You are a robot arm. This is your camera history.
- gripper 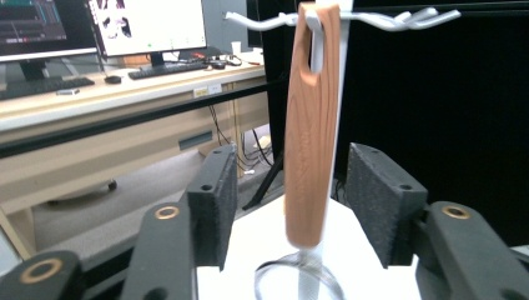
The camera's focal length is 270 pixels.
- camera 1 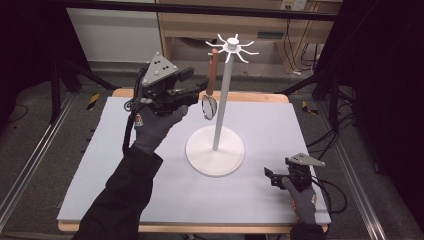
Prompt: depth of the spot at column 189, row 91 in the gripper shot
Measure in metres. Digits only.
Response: 1.43

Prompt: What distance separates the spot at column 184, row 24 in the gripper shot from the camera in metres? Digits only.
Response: 1.65

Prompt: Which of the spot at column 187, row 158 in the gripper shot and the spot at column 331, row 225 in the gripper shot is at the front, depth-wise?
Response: spot at column 331, row 225 in the gripper shot

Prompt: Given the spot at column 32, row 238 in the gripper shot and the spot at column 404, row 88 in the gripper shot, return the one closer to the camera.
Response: spot at column 404, row 88 in the gripper shot

